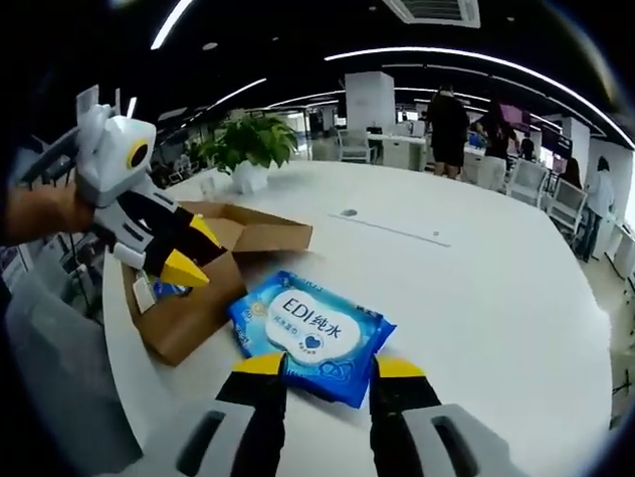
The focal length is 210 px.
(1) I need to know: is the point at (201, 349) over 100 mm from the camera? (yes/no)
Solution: yes
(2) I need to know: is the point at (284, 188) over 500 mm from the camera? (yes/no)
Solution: yes
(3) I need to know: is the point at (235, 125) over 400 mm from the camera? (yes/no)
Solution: yes
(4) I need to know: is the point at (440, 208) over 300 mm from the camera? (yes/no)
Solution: yes
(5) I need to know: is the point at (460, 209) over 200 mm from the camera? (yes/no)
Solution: yes
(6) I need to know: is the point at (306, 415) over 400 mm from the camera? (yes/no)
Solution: no
